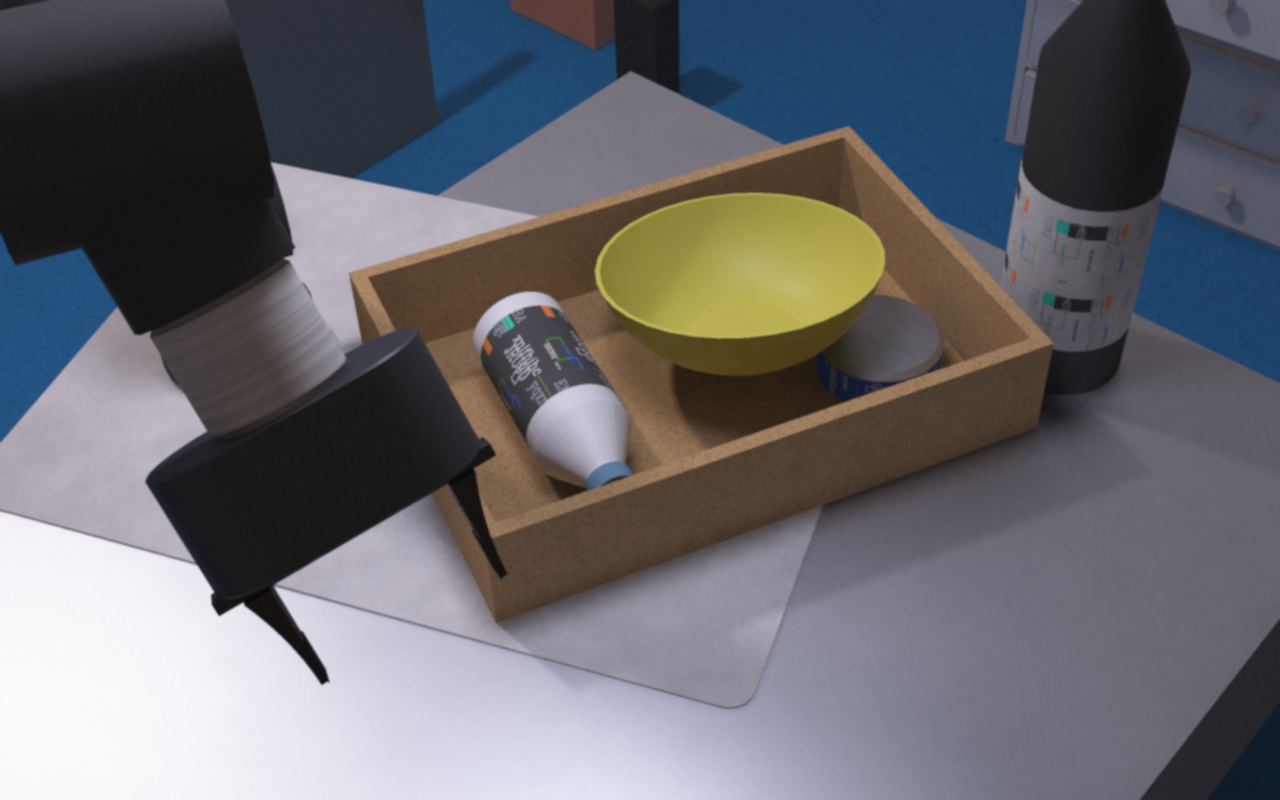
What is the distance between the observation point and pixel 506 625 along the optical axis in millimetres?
991

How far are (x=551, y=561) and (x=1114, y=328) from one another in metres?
0.404

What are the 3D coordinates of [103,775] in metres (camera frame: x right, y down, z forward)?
(-0.297, 0.208, 0.925)

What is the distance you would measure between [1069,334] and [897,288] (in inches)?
5.96

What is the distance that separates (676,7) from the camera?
8.557ft

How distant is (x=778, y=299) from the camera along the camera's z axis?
1.151 metres

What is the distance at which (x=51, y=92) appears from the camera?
53.2 centimetres

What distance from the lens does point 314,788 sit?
91.6cm

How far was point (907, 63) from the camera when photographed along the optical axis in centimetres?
285.2

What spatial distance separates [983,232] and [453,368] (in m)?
1.536

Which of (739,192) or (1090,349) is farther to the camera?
(739,192)

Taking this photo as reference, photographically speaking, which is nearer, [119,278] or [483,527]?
[119,278]

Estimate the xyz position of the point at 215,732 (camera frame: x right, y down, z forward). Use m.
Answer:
(-0.240, 0.188, 0.944)

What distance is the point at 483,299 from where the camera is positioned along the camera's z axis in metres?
1.163

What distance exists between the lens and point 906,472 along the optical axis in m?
1.069

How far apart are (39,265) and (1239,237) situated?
5.917 ft

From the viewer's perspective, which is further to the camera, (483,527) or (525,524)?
(525,524)

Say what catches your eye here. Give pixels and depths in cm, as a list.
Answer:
- bottle (554, 390): 103.8 cm
